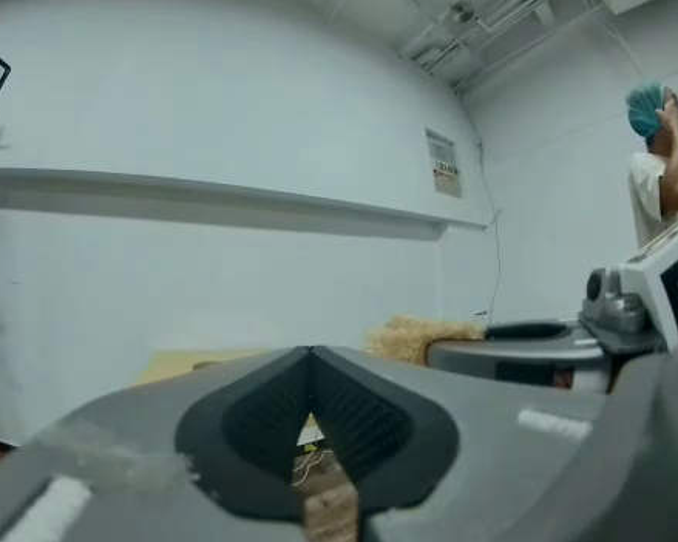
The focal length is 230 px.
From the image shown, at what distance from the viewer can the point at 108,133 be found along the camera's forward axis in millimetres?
539

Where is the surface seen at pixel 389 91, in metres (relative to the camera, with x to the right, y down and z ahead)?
(0.423, -1.279, 1.403)

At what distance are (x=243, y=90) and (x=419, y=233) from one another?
144.9cm

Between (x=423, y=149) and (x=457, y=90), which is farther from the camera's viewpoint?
(x=457, y=90)

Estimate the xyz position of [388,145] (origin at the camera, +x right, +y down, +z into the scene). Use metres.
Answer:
(0.333, -0.770, 1.336)

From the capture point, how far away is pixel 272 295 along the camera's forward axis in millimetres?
1088

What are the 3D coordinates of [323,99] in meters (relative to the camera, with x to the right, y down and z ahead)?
(-0.058, -0.952, 1.086)

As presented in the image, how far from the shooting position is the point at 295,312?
3.778 ft

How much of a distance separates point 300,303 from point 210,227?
565mm

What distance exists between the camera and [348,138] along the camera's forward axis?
1165 mm

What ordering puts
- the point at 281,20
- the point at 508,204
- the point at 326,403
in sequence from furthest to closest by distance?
the point at 508,204 > the point at 281,20 > the point at 326,403

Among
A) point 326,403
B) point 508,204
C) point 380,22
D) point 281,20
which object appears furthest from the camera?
point 508,204

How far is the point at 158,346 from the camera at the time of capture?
0.807 m

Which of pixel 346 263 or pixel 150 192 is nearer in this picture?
pixel 150 192

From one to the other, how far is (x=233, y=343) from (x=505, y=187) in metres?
2.456

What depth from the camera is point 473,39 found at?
137.9 cm

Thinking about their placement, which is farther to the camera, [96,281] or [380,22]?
[380,22]

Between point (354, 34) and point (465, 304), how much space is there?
7.855ft

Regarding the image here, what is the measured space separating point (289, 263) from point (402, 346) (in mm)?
996

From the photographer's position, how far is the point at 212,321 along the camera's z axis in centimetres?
93.7

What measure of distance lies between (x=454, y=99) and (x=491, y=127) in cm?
49.0

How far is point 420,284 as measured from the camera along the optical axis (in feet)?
5.424

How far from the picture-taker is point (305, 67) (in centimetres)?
102.6
